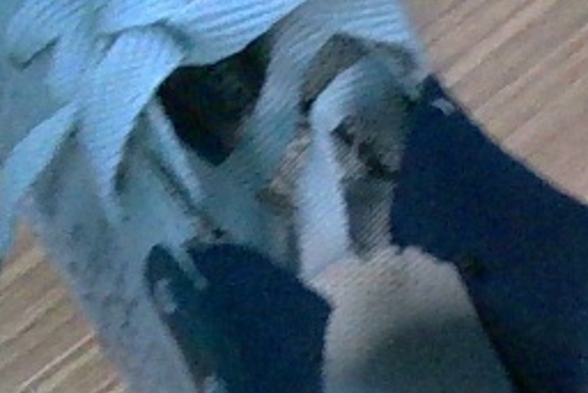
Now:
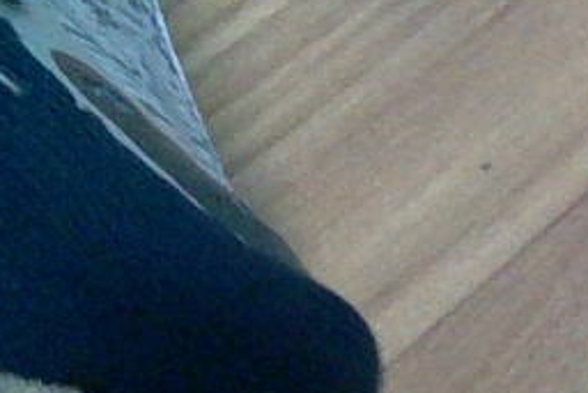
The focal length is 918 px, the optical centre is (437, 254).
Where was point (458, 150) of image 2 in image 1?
out of view
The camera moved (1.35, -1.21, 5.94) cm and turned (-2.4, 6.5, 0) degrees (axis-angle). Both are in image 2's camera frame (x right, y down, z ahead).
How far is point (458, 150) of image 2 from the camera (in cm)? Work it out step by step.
Same point in image 1: out of view, so can't triangulate
Depth by eye ≈ 18.3 cm
